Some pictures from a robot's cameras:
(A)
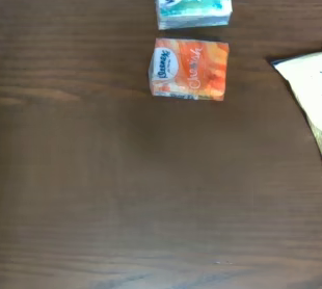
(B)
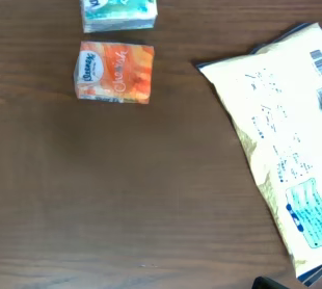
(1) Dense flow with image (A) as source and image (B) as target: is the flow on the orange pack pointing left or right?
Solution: left
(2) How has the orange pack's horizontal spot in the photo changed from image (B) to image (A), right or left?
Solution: right
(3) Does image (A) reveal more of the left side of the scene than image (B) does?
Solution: yes
